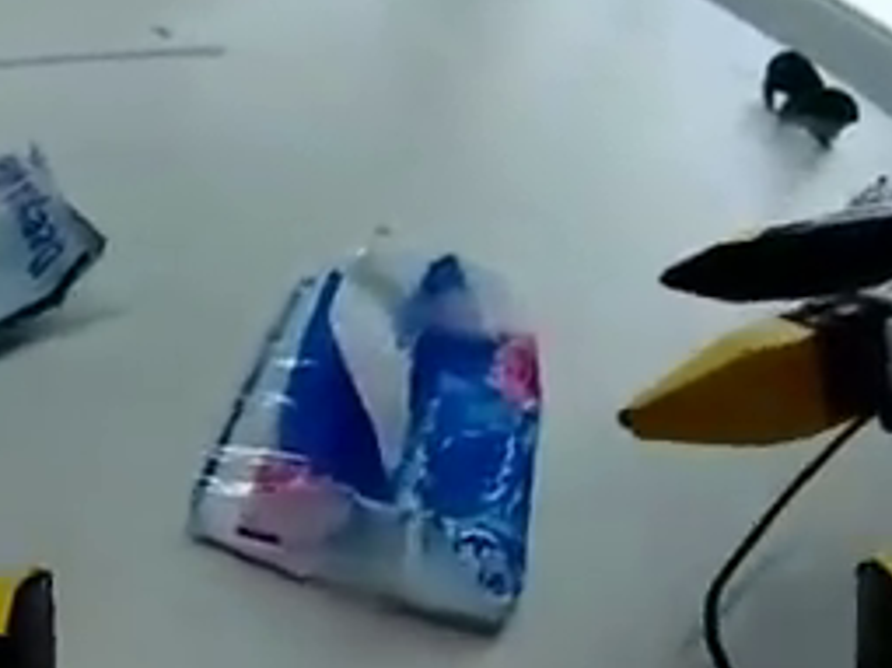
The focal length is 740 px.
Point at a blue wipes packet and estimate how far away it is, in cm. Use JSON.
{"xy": [372, 459], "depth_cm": 20.6}
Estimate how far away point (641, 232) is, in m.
0.48
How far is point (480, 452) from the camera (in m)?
0.26
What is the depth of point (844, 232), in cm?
24.2
